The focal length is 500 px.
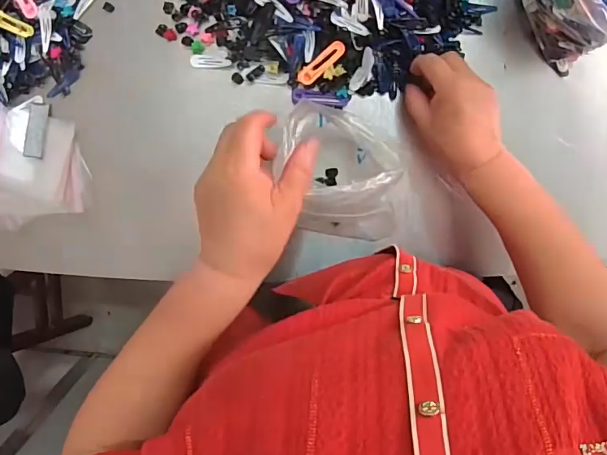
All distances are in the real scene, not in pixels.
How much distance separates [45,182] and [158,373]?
27.7 cm

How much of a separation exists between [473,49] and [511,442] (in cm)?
41.3

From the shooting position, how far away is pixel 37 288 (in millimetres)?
1150

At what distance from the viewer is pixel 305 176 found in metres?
0.386

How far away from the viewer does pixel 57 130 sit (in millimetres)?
497

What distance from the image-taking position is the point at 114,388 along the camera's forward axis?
366 mm

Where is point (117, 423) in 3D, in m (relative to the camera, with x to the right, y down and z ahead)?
(-0.140, 0.157, 0.351)

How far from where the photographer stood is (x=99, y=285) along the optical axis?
143.8cm

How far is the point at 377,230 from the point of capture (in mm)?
533

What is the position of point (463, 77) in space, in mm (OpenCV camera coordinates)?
(145, -130, 416)

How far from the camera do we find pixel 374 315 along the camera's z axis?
327mm

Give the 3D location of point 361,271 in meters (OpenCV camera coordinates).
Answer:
(0.050, 0.039, 0.430)

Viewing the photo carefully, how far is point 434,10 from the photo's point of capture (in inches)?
18.35

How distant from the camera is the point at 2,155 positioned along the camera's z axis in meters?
0.495
